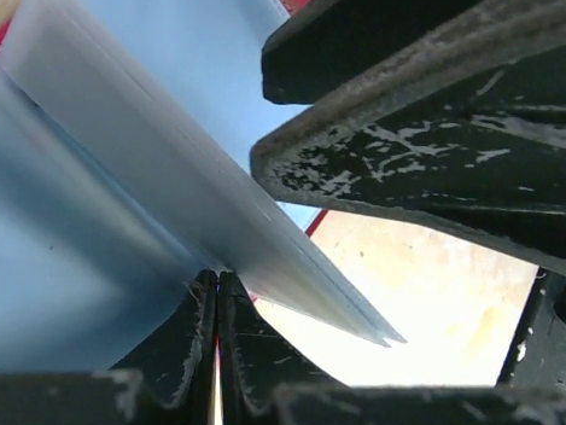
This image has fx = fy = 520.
depth reading for the spot at pixel x=449, y=322: 0.228 m.
depth at the spot at pixel x=129, y=345: 0.137 m.
the spot at pixel x=221, y=58 depth estimate: 0.150 m.
the spot at pixel x=342, y=121 ↔ the spot at pixel x=143, y=209 distance: 0.080 m.
3D distance between the spot at pixel x=221, y=58 and the spot at pixel x=449, y=322: 0.148 m.
more distant: the spot at pixel x=143, y=209 or the spot at pixel x=342, y=121: The spot at pixel x=143, y=209.
the spot at pixel x=268, y=75 camera depth: 0.104 m.
measured depth of the spot at pixel x=134, y=173: 0.123 m.
